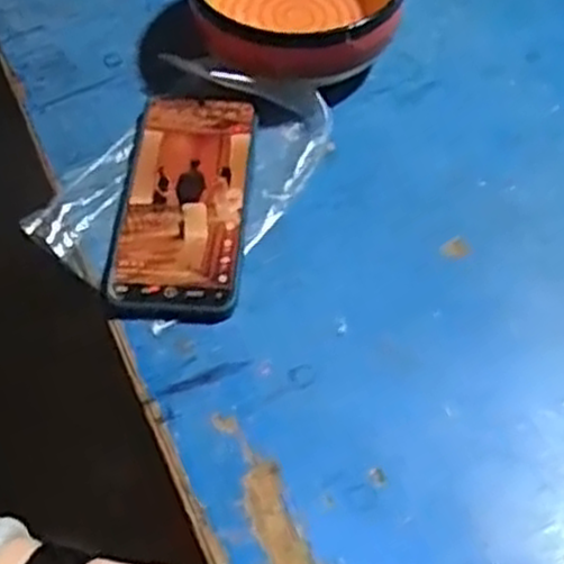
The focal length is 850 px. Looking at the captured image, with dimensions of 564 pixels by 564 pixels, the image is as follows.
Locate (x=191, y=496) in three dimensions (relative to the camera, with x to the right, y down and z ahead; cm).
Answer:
(-4.6, 10.8, 44.1)

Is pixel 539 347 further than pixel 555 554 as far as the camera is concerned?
Yes

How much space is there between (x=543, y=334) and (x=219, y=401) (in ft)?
0.62

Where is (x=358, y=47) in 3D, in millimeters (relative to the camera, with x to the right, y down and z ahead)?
(49, -149, 536)

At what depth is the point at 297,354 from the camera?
48.6 cm

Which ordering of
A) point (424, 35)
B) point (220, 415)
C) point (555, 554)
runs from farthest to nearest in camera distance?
point (424, 35)
point (220, 415)
point (555, 554)

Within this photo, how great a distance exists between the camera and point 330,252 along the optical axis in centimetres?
52.1

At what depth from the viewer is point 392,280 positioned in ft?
1.68

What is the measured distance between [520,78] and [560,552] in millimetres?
324

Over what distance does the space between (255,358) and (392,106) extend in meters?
0.21

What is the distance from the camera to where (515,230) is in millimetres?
529

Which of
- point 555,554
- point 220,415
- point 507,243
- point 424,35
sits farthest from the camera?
point 424,35

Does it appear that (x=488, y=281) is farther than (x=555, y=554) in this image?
Yes

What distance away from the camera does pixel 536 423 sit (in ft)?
1.51

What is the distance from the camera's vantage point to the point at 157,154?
55.3 centimetres

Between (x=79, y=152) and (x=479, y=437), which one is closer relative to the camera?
(x=479, y=437)

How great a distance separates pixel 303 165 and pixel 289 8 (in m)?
0.12

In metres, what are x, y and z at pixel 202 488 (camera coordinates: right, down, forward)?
(-0.041, 0.105, 0.444)

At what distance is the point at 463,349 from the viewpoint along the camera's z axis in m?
0.49

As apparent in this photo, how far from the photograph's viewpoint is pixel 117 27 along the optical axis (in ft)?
2.10

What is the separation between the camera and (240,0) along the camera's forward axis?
595 millimetres

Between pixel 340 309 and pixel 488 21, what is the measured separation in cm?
26.9

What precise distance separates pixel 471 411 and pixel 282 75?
239mm
